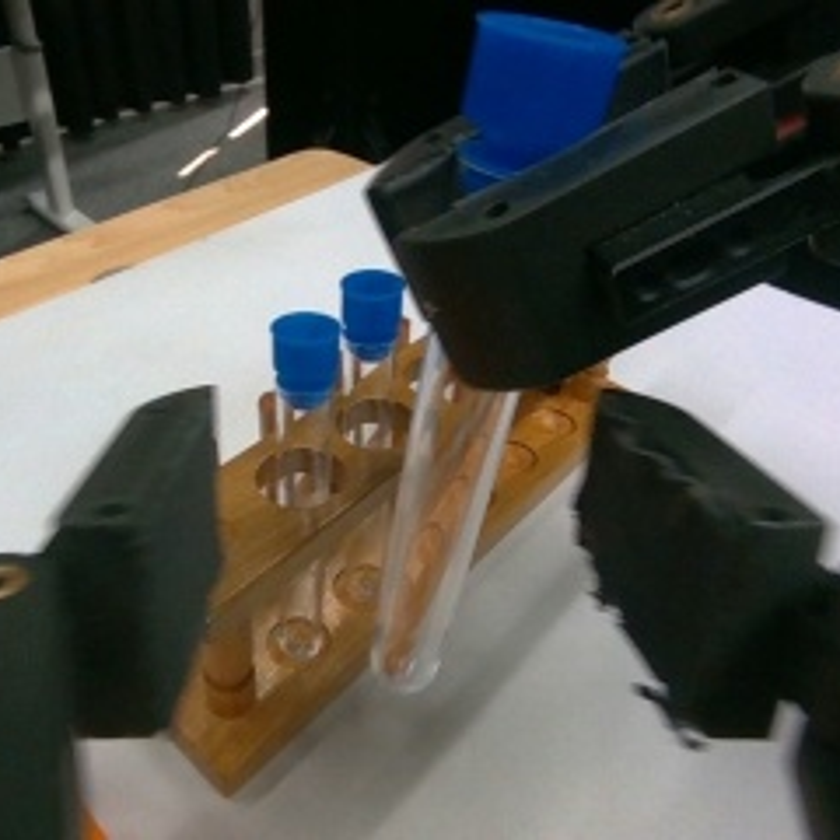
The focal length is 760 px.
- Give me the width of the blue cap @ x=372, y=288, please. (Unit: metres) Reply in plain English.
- That'd be about 0.014 m.
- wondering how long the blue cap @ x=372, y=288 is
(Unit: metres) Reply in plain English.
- 0.022 m or so.
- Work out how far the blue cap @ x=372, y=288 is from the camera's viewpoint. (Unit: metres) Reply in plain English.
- The blue cap @ x=372, y=288 sits about 0.190 m away.
